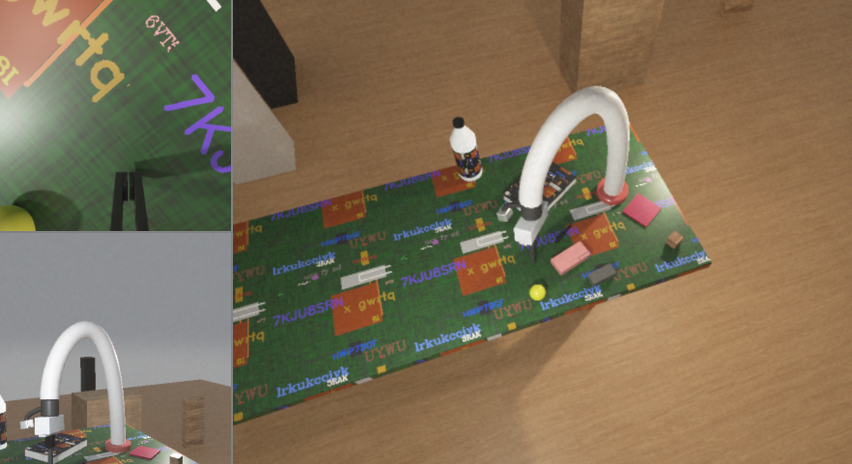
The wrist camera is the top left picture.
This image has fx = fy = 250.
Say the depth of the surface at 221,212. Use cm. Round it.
About 15 centimetres.
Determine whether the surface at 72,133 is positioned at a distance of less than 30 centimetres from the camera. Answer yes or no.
Yes.
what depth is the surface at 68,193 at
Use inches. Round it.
About 7 inches.
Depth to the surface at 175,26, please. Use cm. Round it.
About 12 centimetres.
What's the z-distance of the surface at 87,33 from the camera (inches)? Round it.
About 5 inches.
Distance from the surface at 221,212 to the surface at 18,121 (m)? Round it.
About 0.14 metres.
